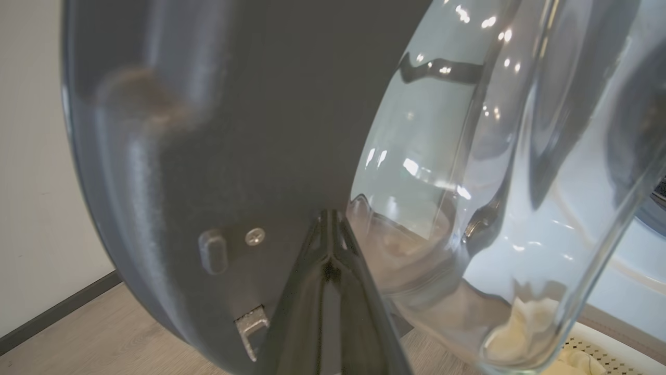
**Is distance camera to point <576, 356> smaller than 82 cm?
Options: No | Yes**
Yes

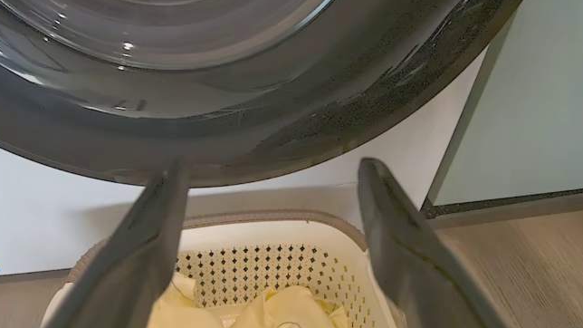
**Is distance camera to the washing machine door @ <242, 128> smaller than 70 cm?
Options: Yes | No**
Yes

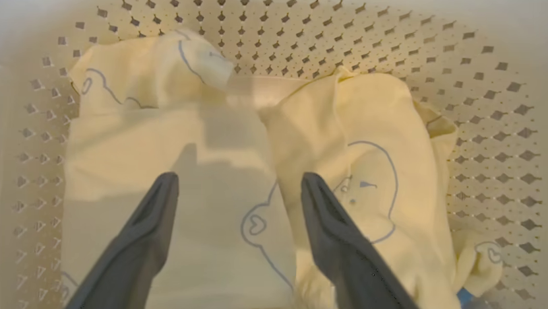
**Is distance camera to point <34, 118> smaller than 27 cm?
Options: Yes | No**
Yes

